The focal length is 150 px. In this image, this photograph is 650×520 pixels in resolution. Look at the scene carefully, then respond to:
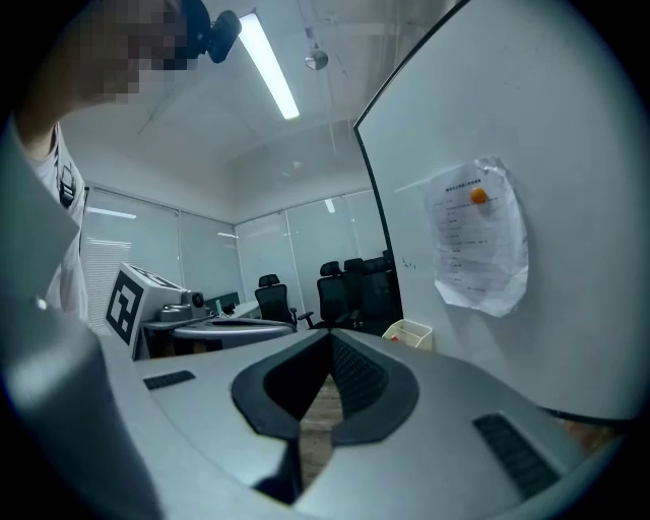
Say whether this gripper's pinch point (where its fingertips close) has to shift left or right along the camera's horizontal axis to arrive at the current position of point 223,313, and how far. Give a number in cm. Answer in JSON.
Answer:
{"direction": "left", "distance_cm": 148.9}

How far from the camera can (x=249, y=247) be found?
272.6 cm

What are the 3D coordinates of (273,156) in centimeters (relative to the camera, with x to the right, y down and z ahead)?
(-108.8, -198.5, 264.7)

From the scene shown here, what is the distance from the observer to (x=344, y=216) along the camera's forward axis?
2.527 m

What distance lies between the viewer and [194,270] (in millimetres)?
1776

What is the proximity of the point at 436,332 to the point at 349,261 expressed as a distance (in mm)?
2028

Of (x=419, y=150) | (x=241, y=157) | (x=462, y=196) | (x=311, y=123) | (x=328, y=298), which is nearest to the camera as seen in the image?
(x=462, y=196)

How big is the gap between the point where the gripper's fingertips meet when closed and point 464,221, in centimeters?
33.9

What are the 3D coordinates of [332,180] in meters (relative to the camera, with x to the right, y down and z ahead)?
(0.075, -1.357, 2.561)

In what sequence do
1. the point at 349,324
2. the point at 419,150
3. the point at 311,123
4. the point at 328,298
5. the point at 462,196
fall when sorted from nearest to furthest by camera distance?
the point at 462,196, the point at 419,150, the point at 349,324, the point at 328,298, the point at 311,123

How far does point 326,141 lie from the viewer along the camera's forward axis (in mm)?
2481

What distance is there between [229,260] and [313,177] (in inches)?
84.82

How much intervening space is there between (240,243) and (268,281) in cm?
109.6

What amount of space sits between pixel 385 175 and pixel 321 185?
240.2 centimetres

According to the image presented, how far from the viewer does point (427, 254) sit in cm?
34.8

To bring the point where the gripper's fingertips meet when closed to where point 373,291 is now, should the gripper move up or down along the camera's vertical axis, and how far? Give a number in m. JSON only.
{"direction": "down", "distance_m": 0.387}

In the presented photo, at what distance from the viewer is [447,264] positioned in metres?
0.299

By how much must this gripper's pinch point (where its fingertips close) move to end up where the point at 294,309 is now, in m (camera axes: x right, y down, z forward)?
(-0.497, 0.721, 2.046)

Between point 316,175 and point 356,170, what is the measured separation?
740mm

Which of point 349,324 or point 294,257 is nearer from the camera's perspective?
point 349,324

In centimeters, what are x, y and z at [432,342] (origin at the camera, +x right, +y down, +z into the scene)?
(29.0, 24.2, 34.8)

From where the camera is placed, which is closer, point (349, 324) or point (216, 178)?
point (349, 324)

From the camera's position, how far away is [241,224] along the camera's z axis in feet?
9.060

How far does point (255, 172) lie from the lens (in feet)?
8.935

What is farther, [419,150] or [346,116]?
[346,116]

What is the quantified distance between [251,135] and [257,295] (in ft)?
8.990

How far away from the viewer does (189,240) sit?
176.0 centimetres
